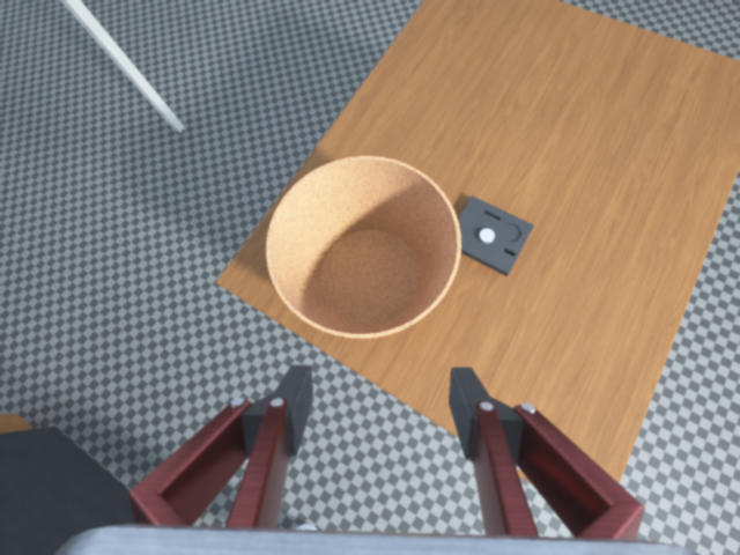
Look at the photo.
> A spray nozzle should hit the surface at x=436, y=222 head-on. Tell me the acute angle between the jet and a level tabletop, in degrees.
about 11°
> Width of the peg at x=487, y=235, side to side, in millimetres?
about 22 millimetres
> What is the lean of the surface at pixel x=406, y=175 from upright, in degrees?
about 7°
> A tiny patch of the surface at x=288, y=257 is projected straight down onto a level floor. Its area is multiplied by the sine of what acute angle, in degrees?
about 11°
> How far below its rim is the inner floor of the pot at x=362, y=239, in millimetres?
about 144 millimetres
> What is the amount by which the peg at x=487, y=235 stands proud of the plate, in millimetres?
about 8 millimetres
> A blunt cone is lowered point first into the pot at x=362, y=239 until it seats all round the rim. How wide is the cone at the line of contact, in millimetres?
about 221 millimetres
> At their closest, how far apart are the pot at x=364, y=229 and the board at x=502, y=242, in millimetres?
about 44 millimetres
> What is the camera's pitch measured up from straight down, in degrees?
about 17°
